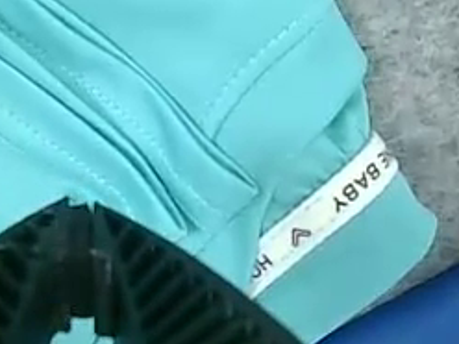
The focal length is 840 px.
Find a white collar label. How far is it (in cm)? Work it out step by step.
Location: (321, 219)
Endpoints: (252, 277), (388, 155)
Size in the image = √((388 - 252)² + (277 - 155)²) = 183 px
Real size ≈ 4.2 cm
Distance = focal length × real size / size in the image = 840 × 4.2 / 183 = 19.3 cm
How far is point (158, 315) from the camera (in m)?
0.11
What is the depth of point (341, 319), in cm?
19.9
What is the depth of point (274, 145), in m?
0.19
